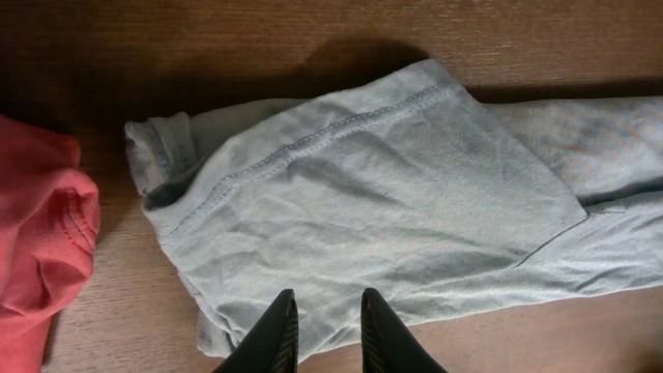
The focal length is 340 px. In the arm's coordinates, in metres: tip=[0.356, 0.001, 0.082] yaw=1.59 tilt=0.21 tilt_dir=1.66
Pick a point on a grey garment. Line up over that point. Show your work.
Grey garment: at (378, 191)
Going straight down, the gripper lands at: (296, 185)
Offset right in the picture ≈ 0.046 m
Offset up in the picture ≈ -0.009 m
Picture right, in the arm's axes = (cos(yaw), sin(yaw)) = (cos(1.59), sin(1.59)) = (-0.019, 1.000)
Picture up, in the arm's axes = (-sin(yaw), cos(yaw)) = (-1.000, -0.019)
Move = offset right × picture right + offset up × picture up = 0.046 × (-0.019, 1.000) + (-0.009) × (-1.000, -0.019) = (0.008, 0.046) m
Goal = tip + move = (0.356, 0.001) + (0.008, 0.046) = (0.364, 0.047) m
Distance to move = √(0.008² + 0.046²) = 0.047 m
Lined up before the move (within 0.02 m)? 0.047 ≥ 0.02, so no
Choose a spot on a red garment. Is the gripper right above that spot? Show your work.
Red garment: at (47, 170)
Going straight down, the gripper lands at: (296, 185)
Offset right in the picture ≈ -0.084 m
Offset up in the picture ≈ 0.029 m
Picture right, in the arm's axes = (cos(yaw), sin(yaw)) = (cos(1.59), sin(1.59)) = (-0.019, 1.000)
Picture up, in the arm's axes = (-sin(yaw), cos(yaw)) = (-1.000, -0.019)
Move = offset right × picture right + offset up × picture up = -0.084 × (-0.019, 1.000) + 0.029 × (-1.000, -0.019) = (-0.027, -0.085) m
Goal = tip + move = (0.356, 0.001) + (-0.027, -0.085) = (0.329, -0.084) m
Distance to move = √((-0.027)² + (-0.085)²) = 0.089 m
Lined up (within 0.02 m)? 0.089 ≥ 0.02, so no
